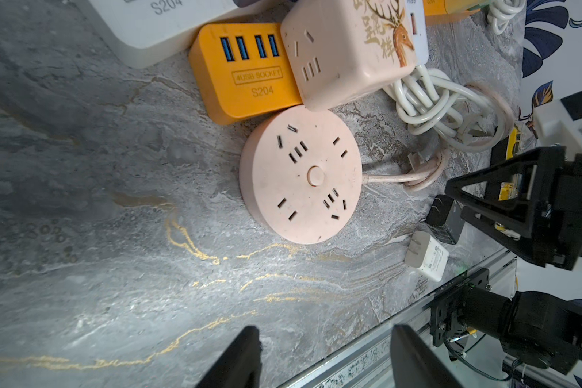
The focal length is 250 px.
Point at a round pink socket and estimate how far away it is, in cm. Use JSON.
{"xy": [301, 175], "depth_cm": 18.6}
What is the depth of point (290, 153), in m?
0.179
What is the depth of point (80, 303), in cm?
13.6
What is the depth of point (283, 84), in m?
0.168
